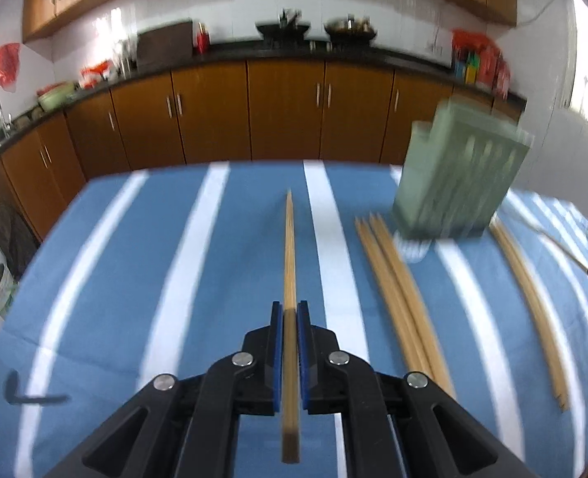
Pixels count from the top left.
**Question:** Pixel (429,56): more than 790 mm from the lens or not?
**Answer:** yes

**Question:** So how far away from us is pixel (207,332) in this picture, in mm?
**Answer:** 163 mm

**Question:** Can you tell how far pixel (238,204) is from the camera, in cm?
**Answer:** 27.2 cm

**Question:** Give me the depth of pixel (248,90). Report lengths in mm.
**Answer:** 1059 mm

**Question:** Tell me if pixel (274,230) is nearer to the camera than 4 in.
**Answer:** no

